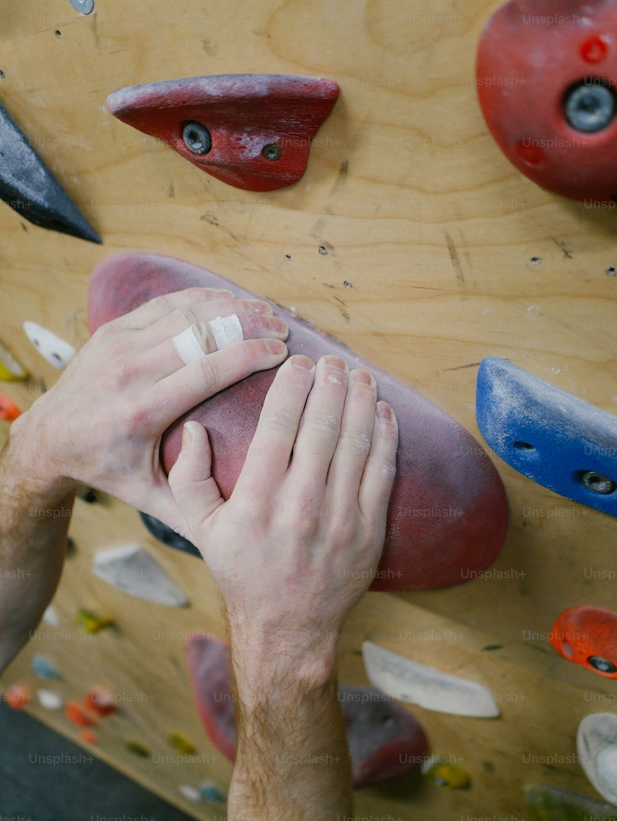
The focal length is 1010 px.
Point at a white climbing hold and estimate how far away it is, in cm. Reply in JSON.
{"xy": [426, 684], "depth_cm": 96.5}
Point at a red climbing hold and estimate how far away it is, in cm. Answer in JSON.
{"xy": [233, 123], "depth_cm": 70.4}
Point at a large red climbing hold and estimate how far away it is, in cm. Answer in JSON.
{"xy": [426, 457], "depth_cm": 75.5}
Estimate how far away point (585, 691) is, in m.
0.87
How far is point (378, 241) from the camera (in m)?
0.74
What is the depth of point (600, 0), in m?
0.57
